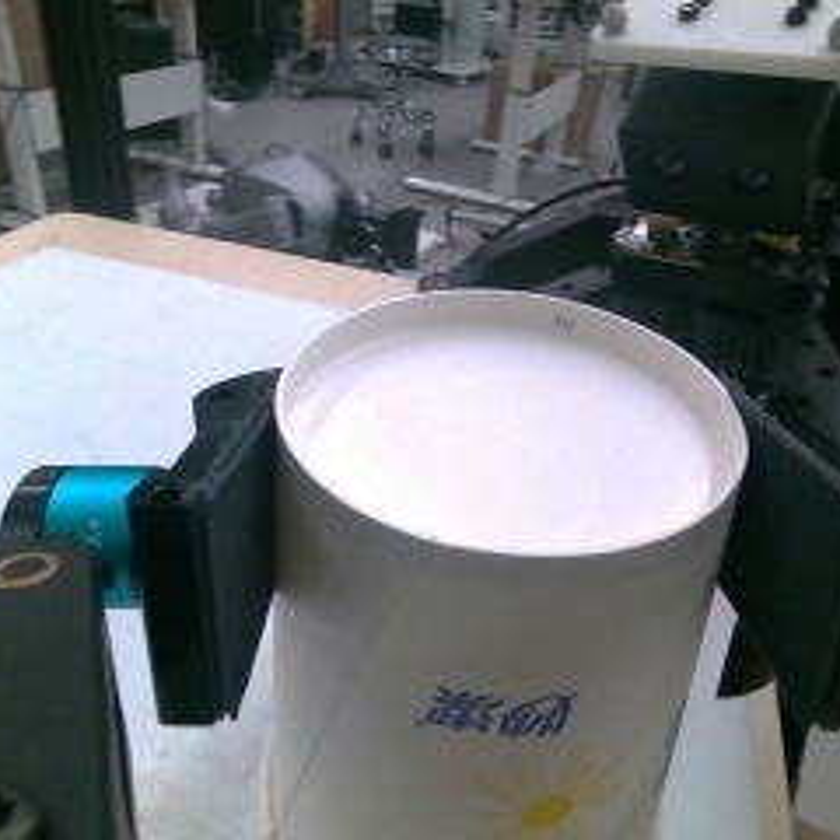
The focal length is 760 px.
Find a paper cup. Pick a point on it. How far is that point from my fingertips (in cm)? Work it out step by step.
Where the fingertips would meet: pixel (488, 470), depth ≈ 11.4 cm
Paper cup: pixel (512, 460), depth ≈ 8.7 cm
Forward = object depth - fingertip depth = 8.7 - 11.4 = -2.7 cm
Right of the fingertips ≈ 0.1 cm
Down from the fingertips ≈ -0.3 cm
Straight-line distance = sqrt(forward^2 + right^2 + down^2) = sqrt((-2.7)^2 + 0.1^2 + (-0.3)^2) = 2.7 cm
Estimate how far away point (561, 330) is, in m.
0.109
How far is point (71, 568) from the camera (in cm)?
6.7
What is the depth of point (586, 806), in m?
0.088
